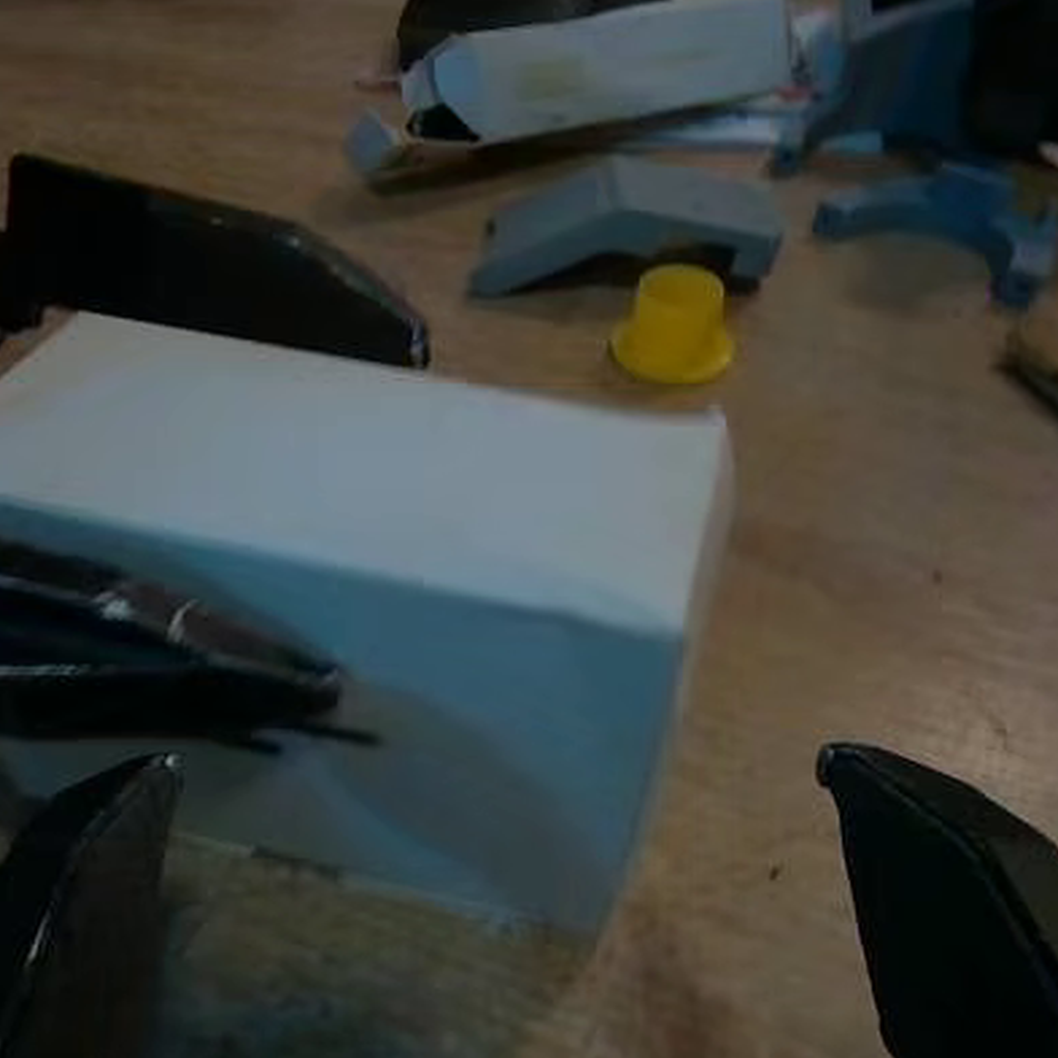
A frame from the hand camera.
### Determine if the box @ [371, 535] sits right or left of the yellow cap @ [673, 322] in the picture.
Left.

### If the yellow cap @ [673, 322] is the reference, is the box @ [371, 535] closer to the camera or farther away?
Closer.

### Does the yellow cap @ [673, 322] come in wider than 0.5 inches? True or false?
True.

### To be placed on the box @ [371, 535], does the yellow cap @ [673, 322] have to go down or up in the frame?
Down.

